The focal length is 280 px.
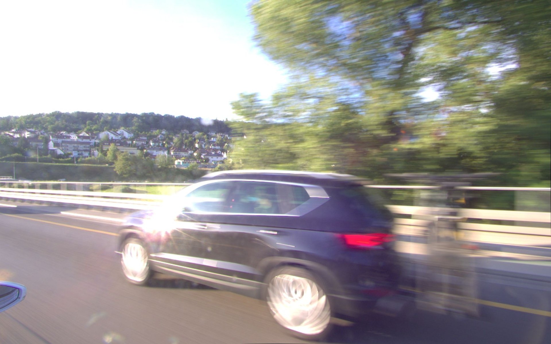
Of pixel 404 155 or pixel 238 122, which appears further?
pixel 404 155

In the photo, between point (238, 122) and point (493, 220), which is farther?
point (238, 122)

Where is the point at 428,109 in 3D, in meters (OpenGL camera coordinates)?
(8.99, 3.84, -16.63)

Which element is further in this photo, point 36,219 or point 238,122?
point 238,122

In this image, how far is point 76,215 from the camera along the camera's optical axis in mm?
11812

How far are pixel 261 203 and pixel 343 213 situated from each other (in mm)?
880

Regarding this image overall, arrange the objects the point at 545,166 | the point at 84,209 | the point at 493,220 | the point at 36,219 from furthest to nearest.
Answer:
the point at 545,166
the point at 84,209
the point at 36,219
the point at 493,220

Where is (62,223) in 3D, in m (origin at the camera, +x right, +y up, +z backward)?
(-7.31, -1.52, -9.66)

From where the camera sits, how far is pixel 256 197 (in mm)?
2915

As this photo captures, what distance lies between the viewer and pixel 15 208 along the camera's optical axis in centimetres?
1436

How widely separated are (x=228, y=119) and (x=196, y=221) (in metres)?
16.1

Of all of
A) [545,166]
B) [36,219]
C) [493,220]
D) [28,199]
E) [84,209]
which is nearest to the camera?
[493,220]

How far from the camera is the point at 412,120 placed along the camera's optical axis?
18.0 meters

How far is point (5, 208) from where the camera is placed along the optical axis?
14065 mm

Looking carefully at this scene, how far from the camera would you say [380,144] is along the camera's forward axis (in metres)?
19.5

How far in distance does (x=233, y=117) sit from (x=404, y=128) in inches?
459

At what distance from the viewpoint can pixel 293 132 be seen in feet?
56.9

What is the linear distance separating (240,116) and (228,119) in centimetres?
136

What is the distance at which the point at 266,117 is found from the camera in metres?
18.4

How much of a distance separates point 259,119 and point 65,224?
1301cm

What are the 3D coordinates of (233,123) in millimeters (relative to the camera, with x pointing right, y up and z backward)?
(-2778, 3370, -18411)

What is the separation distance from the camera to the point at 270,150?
62.5 ft

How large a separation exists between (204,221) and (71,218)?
10388mm
